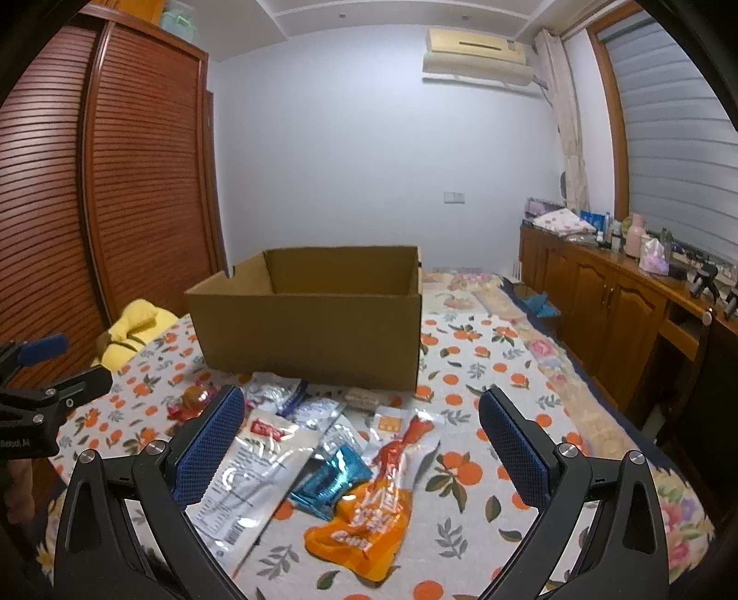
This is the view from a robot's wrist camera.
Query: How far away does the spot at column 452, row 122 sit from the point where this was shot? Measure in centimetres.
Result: 173.3
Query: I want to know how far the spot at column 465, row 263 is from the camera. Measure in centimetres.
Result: 218.3
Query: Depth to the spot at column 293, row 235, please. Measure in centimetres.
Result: 219.8
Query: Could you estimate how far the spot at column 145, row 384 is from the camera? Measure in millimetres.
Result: 328
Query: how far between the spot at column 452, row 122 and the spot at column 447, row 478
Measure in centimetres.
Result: 224.5
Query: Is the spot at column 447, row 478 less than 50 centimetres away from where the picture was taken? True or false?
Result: True.
